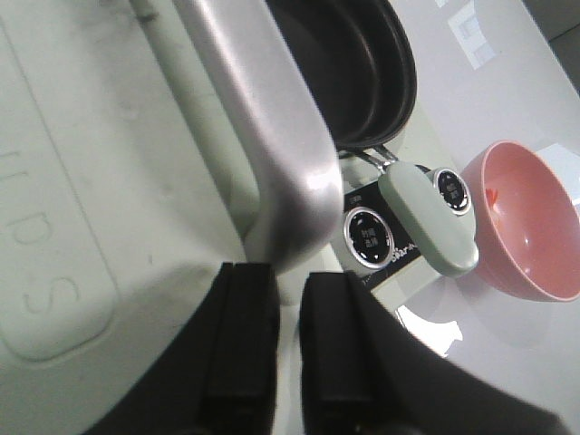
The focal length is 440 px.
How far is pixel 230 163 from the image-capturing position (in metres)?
0.134

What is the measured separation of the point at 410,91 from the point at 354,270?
5.39 inches

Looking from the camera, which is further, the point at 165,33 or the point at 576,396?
the point at 576,396

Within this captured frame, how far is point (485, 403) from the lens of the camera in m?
0.066

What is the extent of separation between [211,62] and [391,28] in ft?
0.761

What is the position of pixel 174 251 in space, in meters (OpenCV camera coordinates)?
(-0.031, 0.014, 0.119)

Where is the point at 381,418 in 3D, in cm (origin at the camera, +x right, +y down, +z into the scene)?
(1.4, 3.5, 7.0)

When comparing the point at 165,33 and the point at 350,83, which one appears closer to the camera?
the point at 165,33

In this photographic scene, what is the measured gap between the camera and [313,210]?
0.104m

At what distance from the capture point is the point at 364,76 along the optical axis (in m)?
0.295

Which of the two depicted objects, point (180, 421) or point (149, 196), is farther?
point (149, 196)

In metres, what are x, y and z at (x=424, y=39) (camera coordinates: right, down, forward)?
(0.142, -0.168, 0.476)

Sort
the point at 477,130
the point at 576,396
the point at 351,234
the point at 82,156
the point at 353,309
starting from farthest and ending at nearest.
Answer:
the point at 477,130 → the point at 576,396 → the point at 351,234 → the point at 82,156 → the point at 353,309

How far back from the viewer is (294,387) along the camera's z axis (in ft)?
0.400

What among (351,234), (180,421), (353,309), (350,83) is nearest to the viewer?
(180,421)

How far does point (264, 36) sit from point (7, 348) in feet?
0.302

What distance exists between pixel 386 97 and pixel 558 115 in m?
0.433

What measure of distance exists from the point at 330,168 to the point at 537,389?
36.8cm

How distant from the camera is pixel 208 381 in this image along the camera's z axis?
7.4cm

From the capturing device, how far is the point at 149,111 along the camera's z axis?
128mm

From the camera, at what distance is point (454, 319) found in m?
0.345

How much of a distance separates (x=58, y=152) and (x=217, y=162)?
0.041 metres

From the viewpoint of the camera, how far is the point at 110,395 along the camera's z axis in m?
0.105
